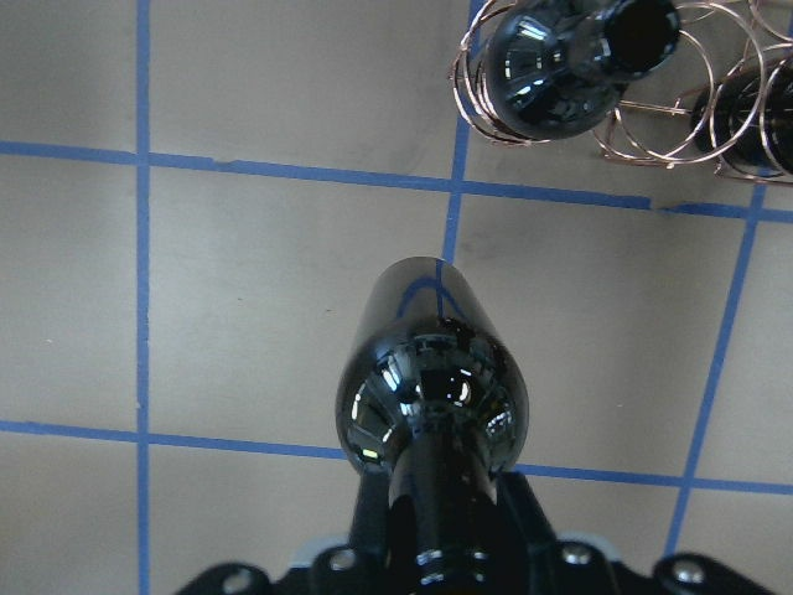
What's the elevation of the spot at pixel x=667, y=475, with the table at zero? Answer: 0.0 centimeters
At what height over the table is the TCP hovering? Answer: 31.7 centimeters
